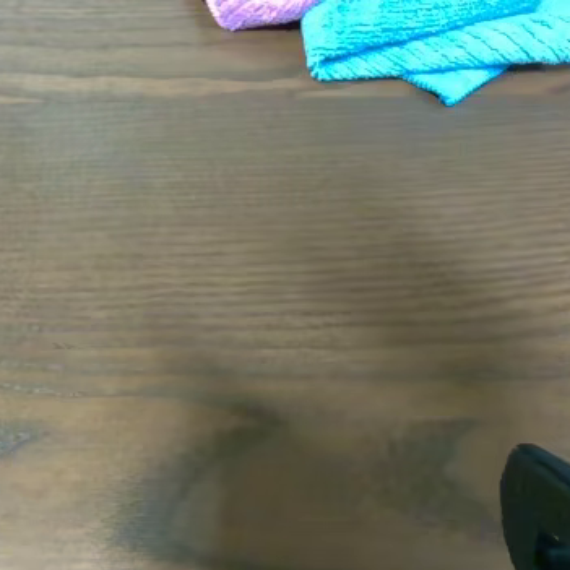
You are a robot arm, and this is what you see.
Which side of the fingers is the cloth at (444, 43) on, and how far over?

4.2 in right

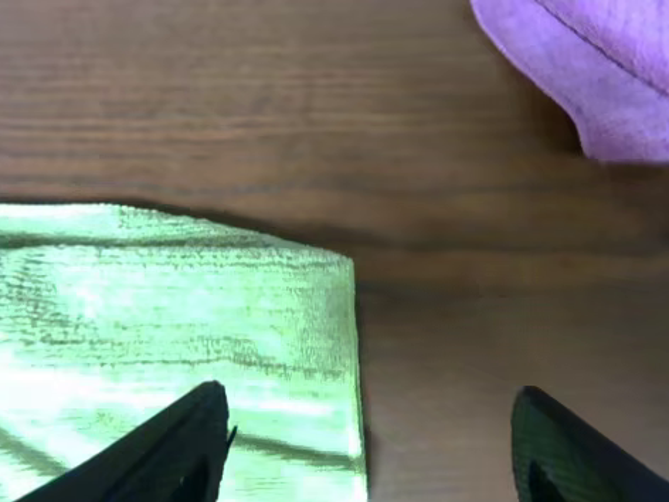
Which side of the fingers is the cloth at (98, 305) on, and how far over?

4.3 in left

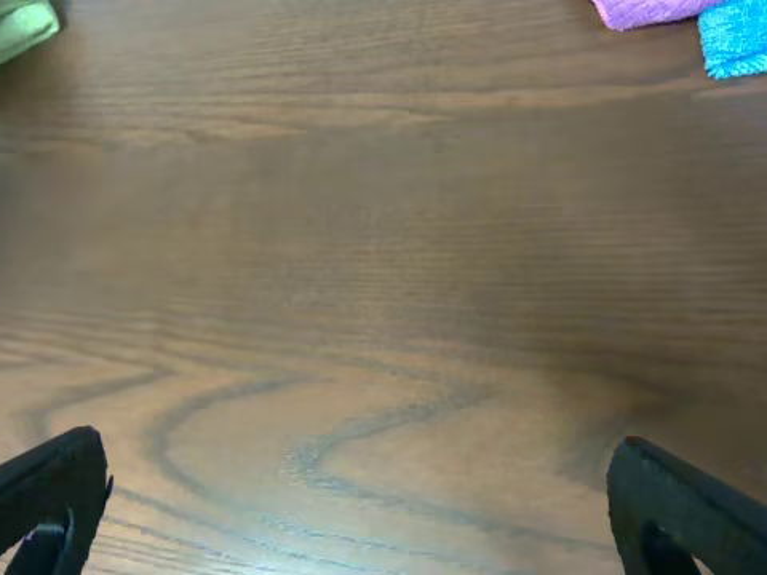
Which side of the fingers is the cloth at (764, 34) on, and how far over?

8.7 in right

